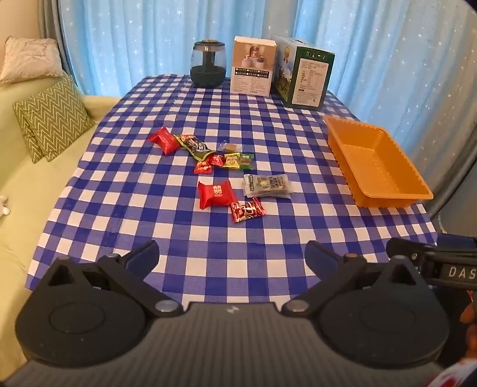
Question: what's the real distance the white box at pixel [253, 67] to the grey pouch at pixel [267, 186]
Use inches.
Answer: 18.1 in

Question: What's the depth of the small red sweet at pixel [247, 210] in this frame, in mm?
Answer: Maybe 348 mm.

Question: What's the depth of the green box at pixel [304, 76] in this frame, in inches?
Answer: About 22.6 in.

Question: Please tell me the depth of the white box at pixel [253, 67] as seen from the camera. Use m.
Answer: 0.633 m.

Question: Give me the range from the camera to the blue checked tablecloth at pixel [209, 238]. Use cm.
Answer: Looks like 32.3 cm.

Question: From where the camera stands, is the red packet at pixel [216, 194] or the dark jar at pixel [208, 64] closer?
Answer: The red packet is closest.

